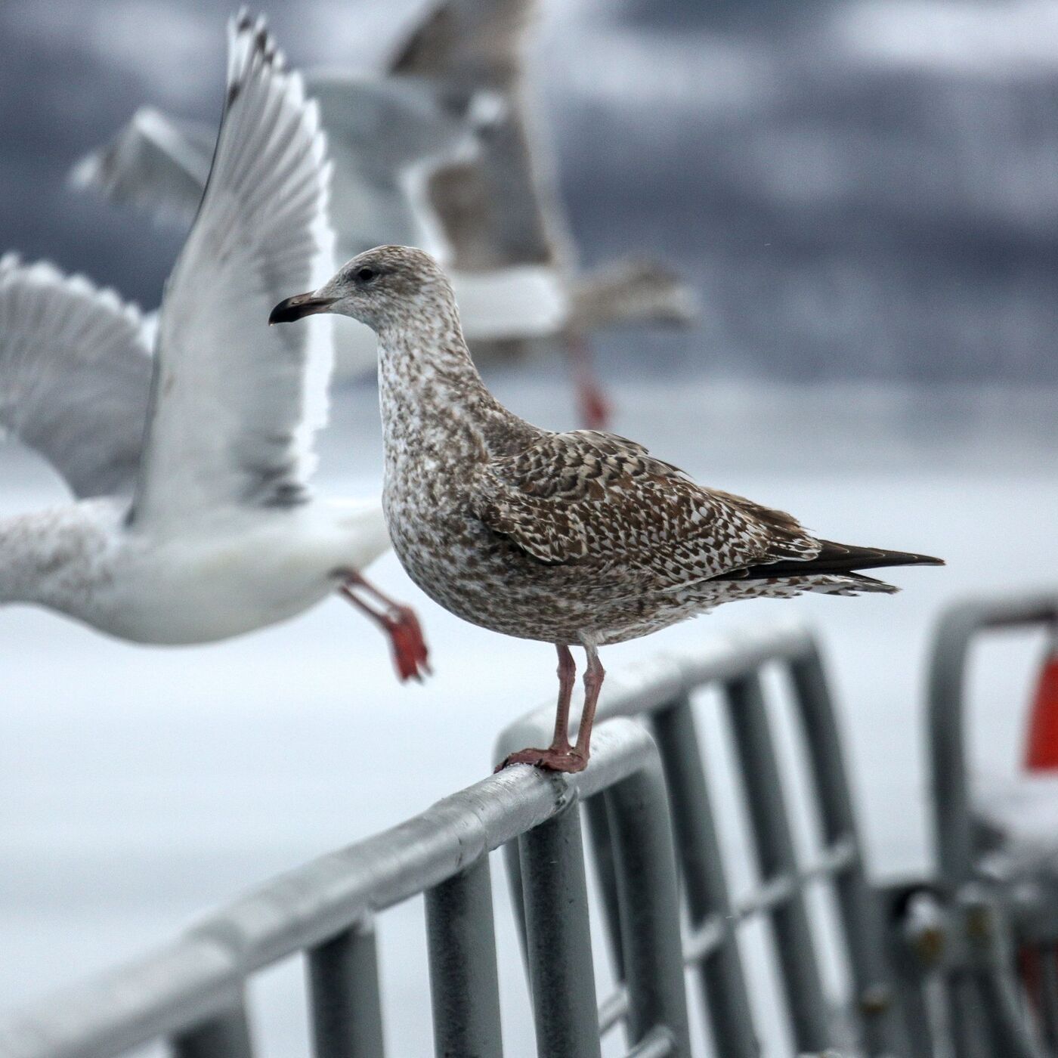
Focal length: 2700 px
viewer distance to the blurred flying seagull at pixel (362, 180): 319cm
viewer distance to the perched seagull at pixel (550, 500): 193cm
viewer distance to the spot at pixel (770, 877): 306cm
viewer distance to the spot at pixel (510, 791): 193cm
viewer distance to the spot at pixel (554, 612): 197cm
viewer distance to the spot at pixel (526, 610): 196cm
